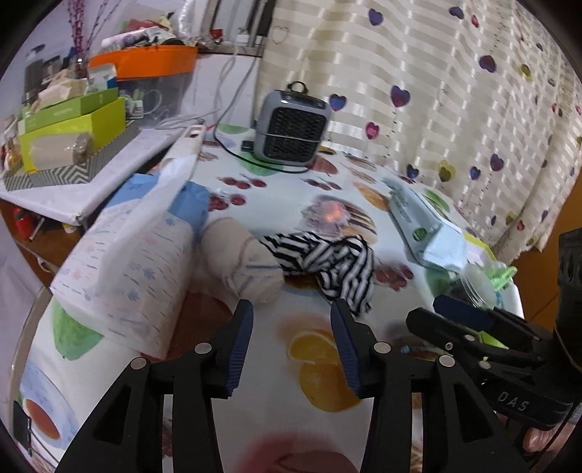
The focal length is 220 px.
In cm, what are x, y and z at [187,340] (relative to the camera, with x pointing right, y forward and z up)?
(-8.0, 15.0, -7.2)

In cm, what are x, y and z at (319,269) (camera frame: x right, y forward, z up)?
(2.8, 21.4, -2.2)

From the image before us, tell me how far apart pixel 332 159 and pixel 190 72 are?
47.3 centimetres

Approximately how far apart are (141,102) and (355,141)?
563mm

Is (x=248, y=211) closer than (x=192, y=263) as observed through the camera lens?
No

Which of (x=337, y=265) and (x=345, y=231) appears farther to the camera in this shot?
(x=345, y=231)

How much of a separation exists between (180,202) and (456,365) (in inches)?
7.57

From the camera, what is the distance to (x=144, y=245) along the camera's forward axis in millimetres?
120

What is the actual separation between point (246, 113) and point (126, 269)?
571 mm

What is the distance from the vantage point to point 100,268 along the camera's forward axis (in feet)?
0.31

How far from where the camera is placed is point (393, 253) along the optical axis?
0.953 feet

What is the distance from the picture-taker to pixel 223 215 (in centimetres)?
25.6

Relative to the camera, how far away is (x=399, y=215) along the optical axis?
338 millimetres

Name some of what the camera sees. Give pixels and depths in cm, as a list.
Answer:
- grey fan heater (293, 129): 32.9 cm
- fruit-print tablecloth (276, 364): 15.7 cm
- crumpled black-and-white striped cloth (333, 264): 21.3 cm

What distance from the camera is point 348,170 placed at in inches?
18.16

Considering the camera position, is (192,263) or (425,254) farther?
(425,254)

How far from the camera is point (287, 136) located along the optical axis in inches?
13.28

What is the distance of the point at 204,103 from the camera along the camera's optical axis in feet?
1.71
